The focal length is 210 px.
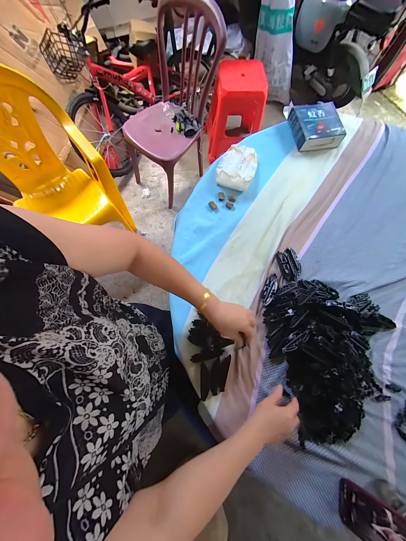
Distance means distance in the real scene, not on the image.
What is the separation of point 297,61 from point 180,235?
2467 mm

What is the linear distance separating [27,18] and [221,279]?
207.3 centimetres

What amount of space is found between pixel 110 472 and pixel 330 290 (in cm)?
57.9

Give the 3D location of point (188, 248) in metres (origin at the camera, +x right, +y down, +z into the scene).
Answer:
(-0.042, -0.063, 0.604)

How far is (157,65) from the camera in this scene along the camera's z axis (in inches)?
66.57

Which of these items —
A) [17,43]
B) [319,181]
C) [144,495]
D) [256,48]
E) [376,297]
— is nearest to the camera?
[144,495]

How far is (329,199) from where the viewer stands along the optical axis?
0.667m

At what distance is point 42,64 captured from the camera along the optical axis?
1372 millimetres

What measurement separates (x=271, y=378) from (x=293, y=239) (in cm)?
38.0

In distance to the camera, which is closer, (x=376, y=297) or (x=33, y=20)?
(x=376, y=297)

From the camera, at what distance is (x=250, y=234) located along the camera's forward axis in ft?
2.027

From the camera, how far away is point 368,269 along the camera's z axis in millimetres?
607

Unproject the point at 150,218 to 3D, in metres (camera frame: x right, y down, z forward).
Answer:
(-0.392, -0.392, 1.604)

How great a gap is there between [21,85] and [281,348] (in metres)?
1.446

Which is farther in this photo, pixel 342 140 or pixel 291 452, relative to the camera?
pixel 342 140

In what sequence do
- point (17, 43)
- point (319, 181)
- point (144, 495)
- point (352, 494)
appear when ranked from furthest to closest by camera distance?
point (17, 43), point (319, 181), point (352, 494), point (144, 495)

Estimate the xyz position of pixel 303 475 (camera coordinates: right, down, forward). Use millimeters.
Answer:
(220, 449, 468)

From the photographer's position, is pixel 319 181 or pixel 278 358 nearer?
pixel 278 358

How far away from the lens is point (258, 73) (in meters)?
1.375

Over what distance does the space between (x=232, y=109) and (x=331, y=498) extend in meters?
1.949

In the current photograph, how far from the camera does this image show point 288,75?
1.863m

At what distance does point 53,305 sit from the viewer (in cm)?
21.3

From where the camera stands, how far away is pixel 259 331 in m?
0.541
